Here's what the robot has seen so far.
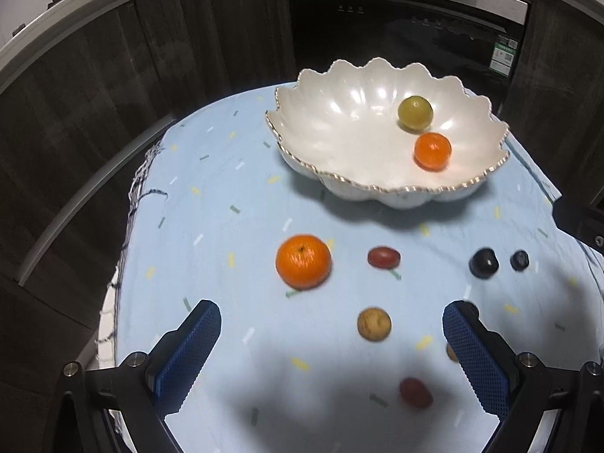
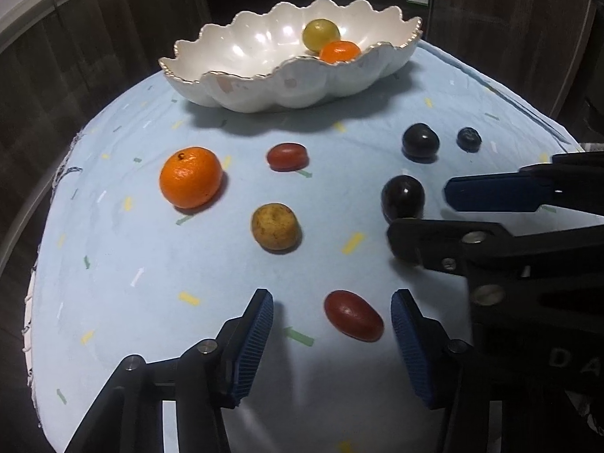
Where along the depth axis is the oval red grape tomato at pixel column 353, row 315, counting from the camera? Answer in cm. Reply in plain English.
From the viewpoint of this photo, the oval red grape tomato at pixel column 353, row 315 is 11.6 centimetres away.
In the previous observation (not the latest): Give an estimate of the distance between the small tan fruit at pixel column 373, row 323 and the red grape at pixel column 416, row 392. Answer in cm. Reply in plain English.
The actual distance between the small tan fruit at pixel column 373, row 323 and the red grape at pixel column 416, row 392 is close to 6.3 centimetres.
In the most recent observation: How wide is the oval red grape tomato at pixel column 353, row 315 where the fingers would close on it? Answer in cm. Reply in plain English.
Width-wise, the oval red grape tomato at pixel column 353, row 315 comes in at 1.8 centimetres.
